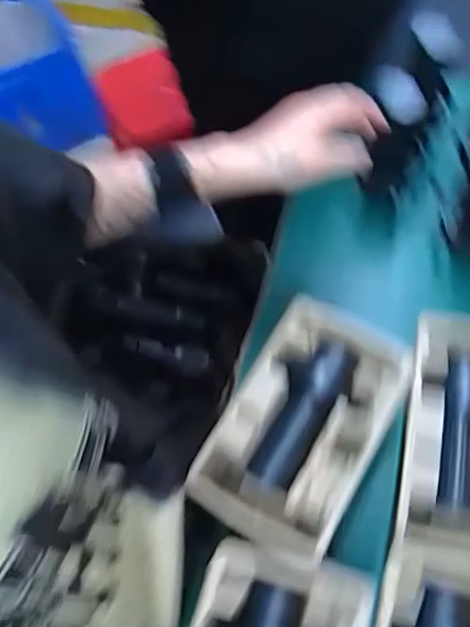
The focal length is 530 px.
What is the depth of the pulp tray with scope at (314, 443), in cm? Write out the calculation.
Opposite edges: (355, 319), (242, 537)
Physical size ≈ 25.5 cm
Size in pixels = √((355 − 242)² + (537 − 319)²) = 246 px
Distance = focal length × physical size ÷ size in pixels = 530 × 25.5 ÷ 246 = 54.9 cm
